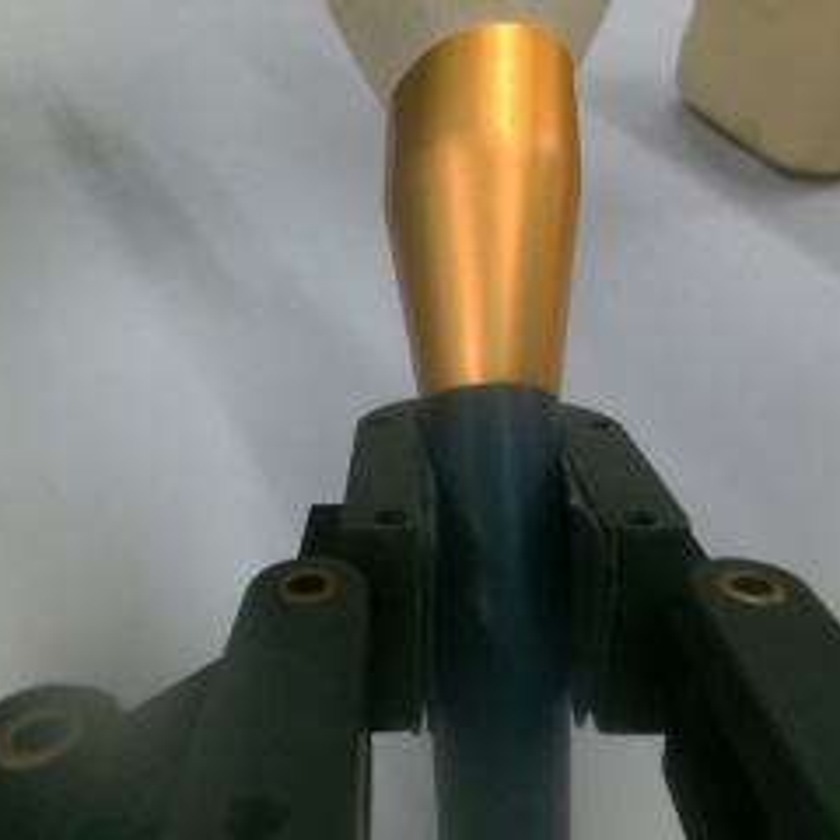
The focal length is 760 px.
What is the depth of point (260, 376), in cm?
21.2
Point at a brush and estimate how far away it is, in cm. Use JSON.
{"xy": [470, 61], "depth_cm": 7.9}
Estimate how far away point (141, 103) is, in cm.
31.1
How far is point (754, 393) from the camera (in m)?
0.201
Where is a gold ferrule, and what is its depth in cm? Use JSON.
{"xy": [481, 141], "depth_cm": 7.8}
